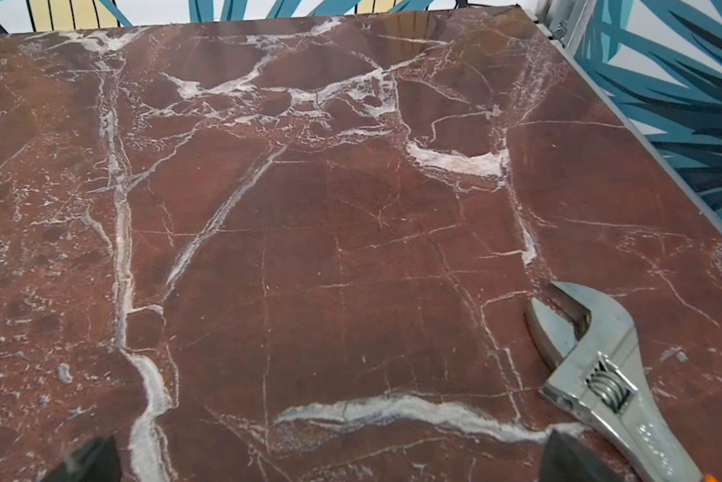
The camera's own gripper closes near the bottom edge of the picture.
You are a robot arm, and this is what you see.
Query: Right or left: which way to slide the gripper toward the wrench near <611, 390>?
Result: Going by the photo, right.
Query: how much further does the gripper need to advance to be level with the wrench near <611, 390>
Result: Approximately 6.7cm.
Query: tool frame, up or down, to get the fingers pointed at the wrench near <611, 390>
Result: Go down.
